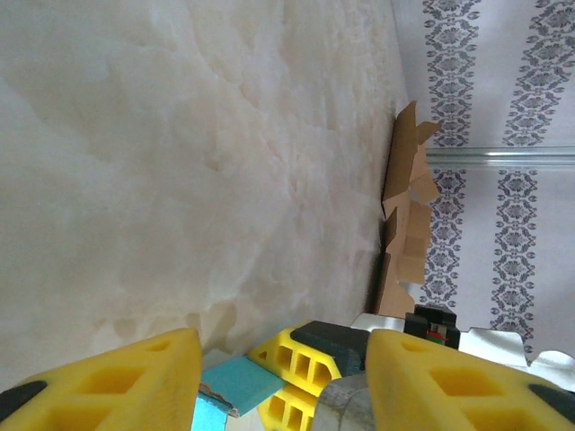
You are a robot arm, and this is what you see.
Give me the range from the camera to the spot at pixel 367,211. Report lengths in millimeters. 426 millimeters
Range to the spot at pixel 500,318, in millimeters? 673 millimeters
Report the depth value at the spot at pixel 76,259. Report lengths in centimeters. 10.6 centimeters
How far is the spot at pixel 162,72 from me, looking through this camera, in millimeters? 129 millimeters
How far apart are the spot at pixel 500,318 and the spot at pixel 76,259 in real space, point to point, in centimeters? 76.7 centimeters
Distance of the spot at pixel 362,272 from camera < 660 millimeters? Yep
